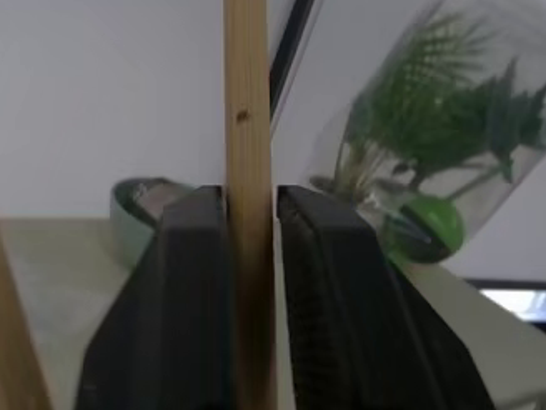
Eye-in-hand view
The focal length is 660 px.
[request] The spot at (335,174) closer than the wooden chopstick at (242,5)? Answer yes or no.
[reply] no
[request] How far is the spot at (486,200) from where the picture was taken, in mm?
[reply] 747 mm
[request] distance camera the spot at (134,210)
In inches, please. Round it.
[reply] 22 in
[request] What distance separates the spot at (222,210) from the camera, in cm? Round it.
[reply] 9 cm
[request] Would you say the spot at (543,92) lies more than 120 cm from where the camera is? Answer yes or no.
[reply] no
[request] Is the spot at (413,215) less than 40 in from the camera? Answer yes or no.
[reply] yes
